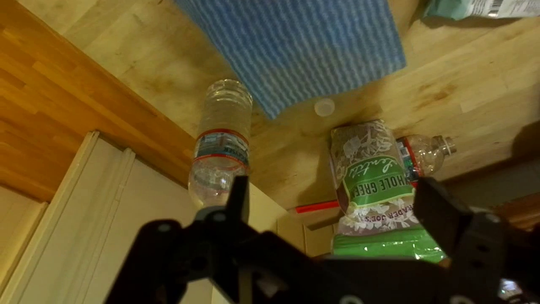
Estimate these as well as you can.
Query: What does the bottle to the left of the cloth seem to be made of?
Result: It seems to be made of clear plastic.
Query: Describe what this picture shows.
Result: A dark gripper is over a wooden surface holding a blue cloth, two clear bottles with labels, a bag of food with a green label, and part of another package at the top right.
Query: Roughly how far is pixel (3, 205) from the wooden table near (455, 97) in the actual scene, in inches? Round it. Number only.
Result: 105
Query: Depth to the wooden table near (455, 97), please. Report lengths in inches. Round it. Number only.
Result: 17
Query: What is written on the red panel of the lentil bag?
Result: The panel with writing on the lentil bag is green, not red, and it includes the words "whole green".
